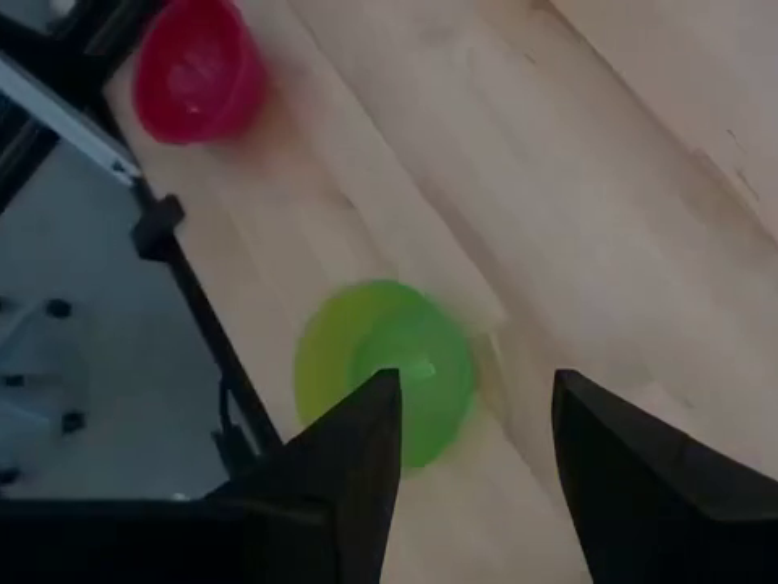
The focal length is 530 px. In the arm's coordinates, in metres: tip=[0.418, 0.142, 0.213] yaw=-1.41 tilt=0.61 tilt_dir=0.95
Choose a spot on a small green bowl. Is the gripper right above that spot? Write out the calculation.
Small green bowl: at (428, 367)
Going straight down, the gripper lands at: (610, 346)
Error right in the image ≈ -0.112 m
Error up in the image ≈ -0.015 m
Image right, in the arm's axes = (cos(yaw), sin(yaw)) = (cos(-1.41), sin(-1.41)) = (0.160, -0.987)
Image up, in the arm's axes = (-sin(yaw), cos(yaw)) = (0.987, 0.160)
Move = error right × image right + error up × image up = -0.112 × (0.160, -0.987) + (-0.015) × (0.987, 0.160) = (-0.033, 0.108) m
Target = tip + move = (0.418, 0.142) + (-0.033, 0.108) = (0.385, 0.250) m
Distance to move = √((-0.033)² + 0.108²) = 0.113 m
Lined up (within 0.02 m)? 0.113 ≥ 0.02, so no
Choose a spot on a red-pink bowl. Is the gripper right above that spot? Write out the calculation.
Red-pink bowl: at (196, 68)
Going straight down, the gripper lands at: (610, 346)
Error right in the image ≈ -0.301 m
Error up in the image ≈ 0.211 m
Image right, in the arm's axes = (cos(yaw), sin(yaw)) = (cos(-1.41), sin(-1.41)) = (0.160, -0.987)
Image up, in the arm's axes = (-sin(yaw), cos(yaw)) = (0.987, 0.160)
Move = error right × image right + error up × image up = -0.301 × (0.160, -0.987) + 0.211 × (0.987, 0.160) = (0.160, 0.331) m
Target = tip + move = (0.418, 0.142) + (0.160, 0.331) = (0.578, 0.473) m
Distance to move = √(0.160² + 0.331²) = 0.368 m
Lined up (within 0.02 m)? 0.368 ≥ 0.02, so no
